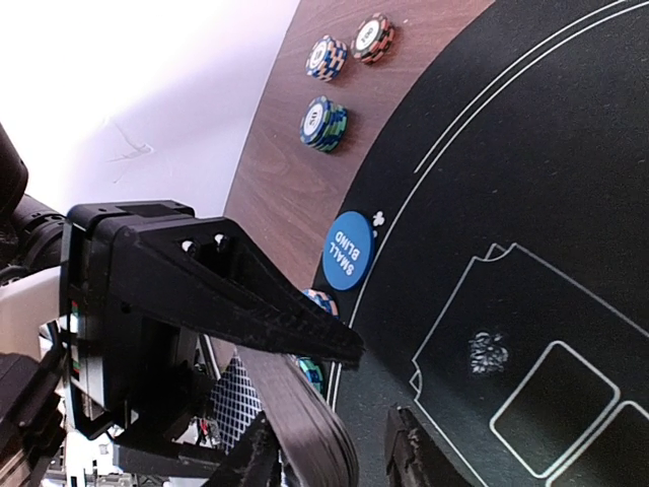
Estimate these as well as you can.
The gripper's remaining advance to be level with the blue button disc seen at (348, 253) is 126 millimetres.
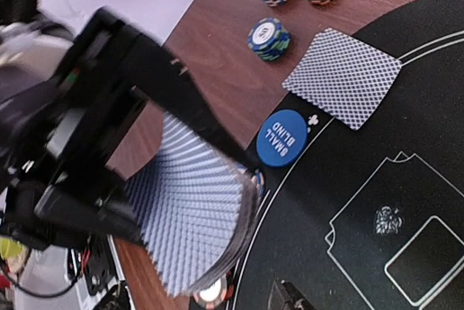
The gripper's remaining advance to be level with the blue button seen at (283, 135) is 159 millimetres.
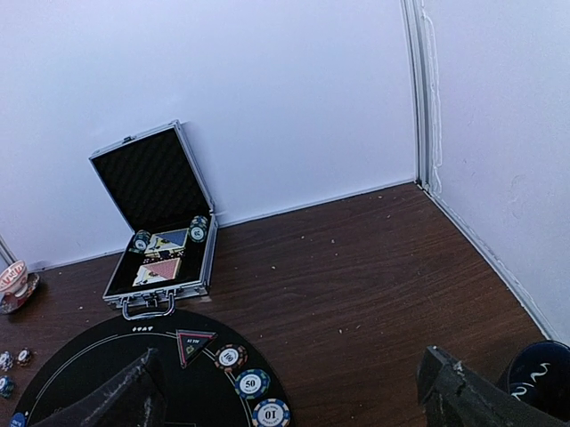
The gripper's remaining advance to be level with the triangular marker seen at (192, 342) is 215 millimetres.
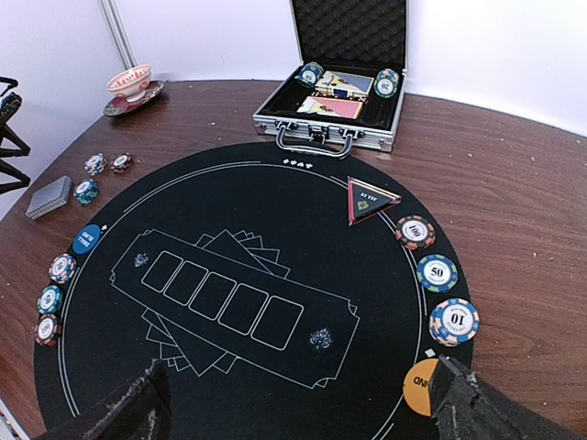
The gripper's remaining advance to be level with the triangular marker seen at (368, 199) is 258 millimetres.
